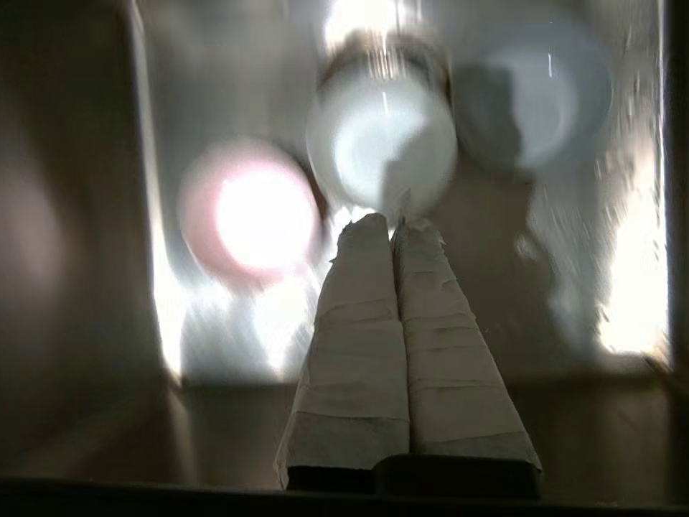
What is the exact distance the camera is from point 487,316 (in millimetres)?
426

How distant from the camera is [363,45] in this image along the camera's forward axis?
16.06 inches

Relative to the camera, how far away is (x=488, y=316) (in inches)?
16.76

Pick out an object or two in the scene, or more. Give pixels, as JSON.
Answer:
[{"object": "pink bowl", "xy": [250, 211]}]

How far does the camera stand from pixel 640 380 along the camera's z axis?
15.55 inches

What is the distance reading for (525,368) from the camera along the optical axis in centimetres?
42.3

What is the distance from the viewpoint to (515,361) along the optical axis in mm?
425

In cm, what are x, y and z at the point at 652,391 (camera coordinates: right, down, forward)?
(25.5, 11.0, 38.0)

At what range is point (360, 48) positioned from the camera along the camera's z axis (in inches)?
16.08

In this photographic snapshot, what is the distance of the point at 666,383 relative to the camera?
385 mm
